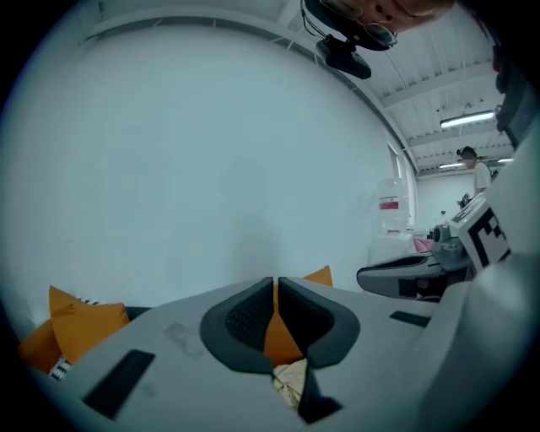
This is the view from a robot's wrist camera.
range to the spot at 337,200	80.2 cm
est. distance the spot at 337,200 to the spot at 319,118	61.3 cm
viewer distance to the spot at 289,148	65.1 cm
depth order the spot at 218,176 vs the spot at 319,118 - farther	the spot at 319,118
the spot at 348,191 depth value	86.3 cm
